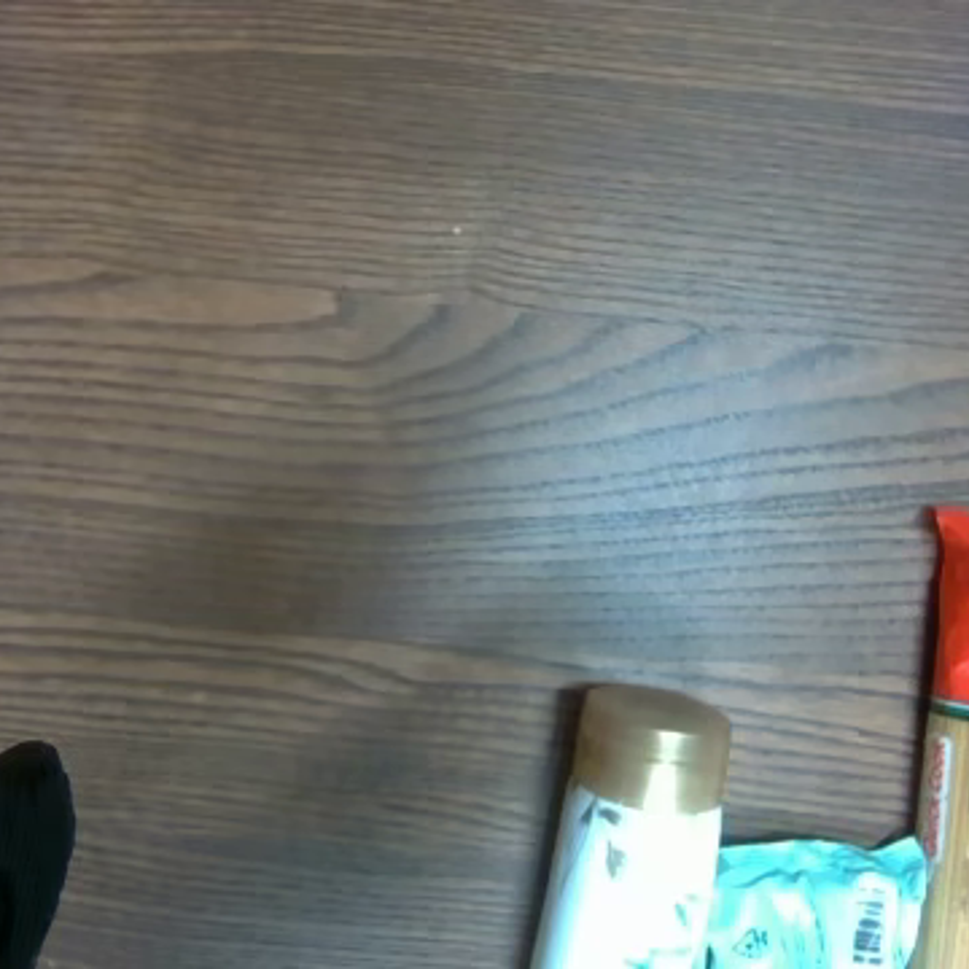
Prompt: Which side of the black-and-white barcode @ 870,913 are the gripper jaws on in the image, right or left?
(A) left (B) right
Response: A

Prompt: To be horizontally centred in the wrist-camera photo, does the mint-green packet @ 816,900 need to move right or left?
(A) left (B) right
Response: A

